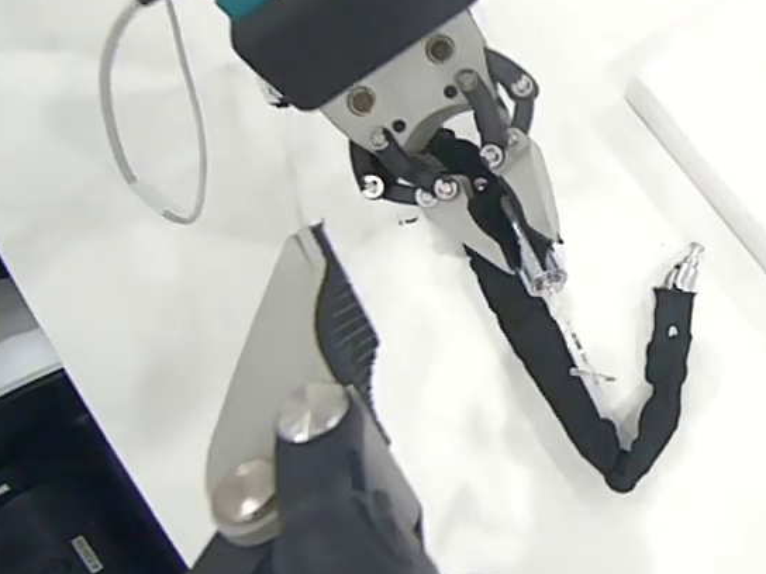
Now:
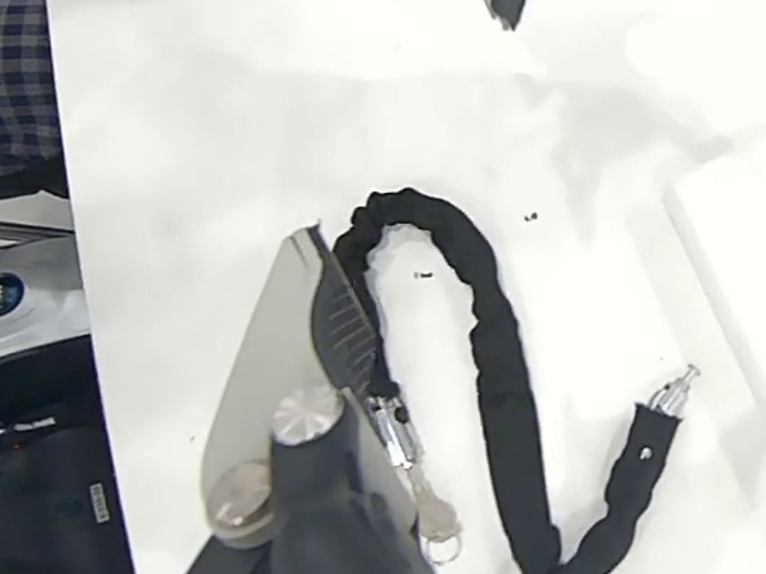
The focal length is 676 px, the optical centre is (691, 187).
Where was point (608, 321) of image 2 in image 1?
[603, 222]
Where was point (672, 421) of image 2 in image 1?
[688, 296]
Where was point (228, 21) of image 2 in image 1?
[101, 3]
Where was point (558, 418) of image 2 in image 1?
[581, 322]
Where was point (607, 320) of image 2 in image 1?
[601, 221]
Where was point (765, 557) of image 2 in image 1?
out of view
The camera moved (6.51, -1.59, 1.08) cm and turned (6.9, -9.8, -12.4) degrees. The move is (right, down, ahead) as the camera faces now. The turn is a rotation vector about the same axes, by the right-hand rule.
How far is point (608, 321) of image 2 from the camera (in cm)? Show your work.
In image 1: (603, 222)
Lens distortion: small
Corrected for the turn = (603, 222) rotated by (-6.9, 9.8, 12.4) degrees = (704, 296)
Disparity in x = 704 - 608 = 96 px
Pixels from centre = 704 - 691 = 13 px
Depth = (focal length * move right - pixels from centre * move ahead) / disparity = (676 * 6.51 - 13 * 1.08) / 96 = (4400.76 - 14.04) / 96 = 4386.72 / 96 = 45.7 cm
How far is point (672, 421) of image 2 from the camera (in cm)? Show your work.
In image 1: (688, 296)
Lens distortion: small
Corrected for the turn = (688, 296) rotated by (-6.9, 9.8, 12.4) degrees = (772, 392)
Disparity in x = 772 - 672 = 100 px
Pixels from centre = 772 - 691 = 81 px
Depth = (focal length * move right - pixels from centre * move ahead) / disparity = (676 * 6.51 - 81 * 1.08) / 100 = (4400.76 - 87.48) / 100 = 4313.28 / 100 = 43.1 cm
